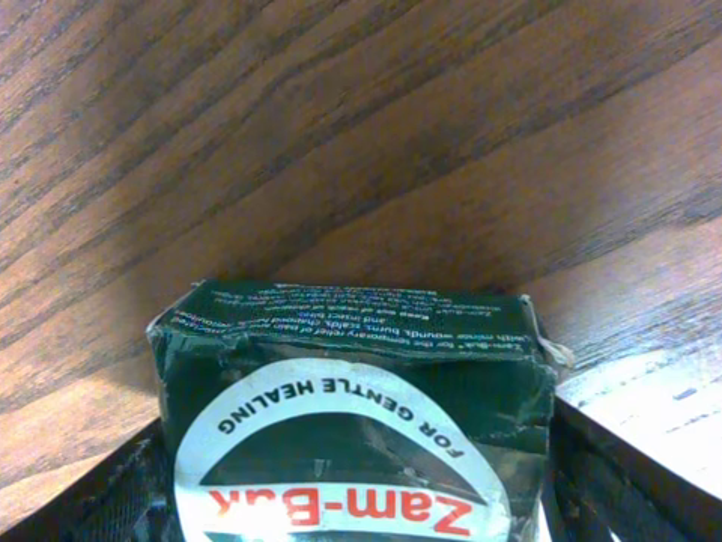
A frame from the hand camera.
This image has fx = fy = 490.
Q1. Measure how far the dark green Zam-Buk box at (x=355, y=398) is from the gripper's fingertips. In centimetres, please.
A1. 2.7

